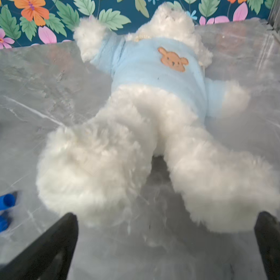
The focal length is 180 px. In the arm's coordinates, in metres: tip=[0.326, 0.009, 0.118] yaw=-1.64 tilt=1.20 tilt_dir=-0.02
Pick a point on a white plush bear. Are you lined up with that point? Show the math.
White plush bear: pixel (154, 118)
Spot straight below the gripper: (173, 256)
Offset right in the picture ~ -0.010 m
Offset up in the picture ~ 0.089 m
Picture right, in the arm's axes = (cos(yaw), sin(yaw)) = (cos(-1.64), sin(-1.64)) = (-0.069, -0.998)
Picture up, in the arm's axes = (-sin(yaw), cos(yaw)) = (0.998, -0.069)
Move = offset right * picture right + offset up * picture up = -0.010 * (-0.069, -0.998) + 0.089 * (0.998, -0.069) = (0.090, 0.004) m
Target = tip + move = (0.326, 0.009) + (0.090, 0.004) = (0.416, 0.013) m
Distance to move = sqrt(0.090**2 + 0.004**2) = 0.090 m
Lined up (within 0.02 m)? 0.090 >= 0.02, so no
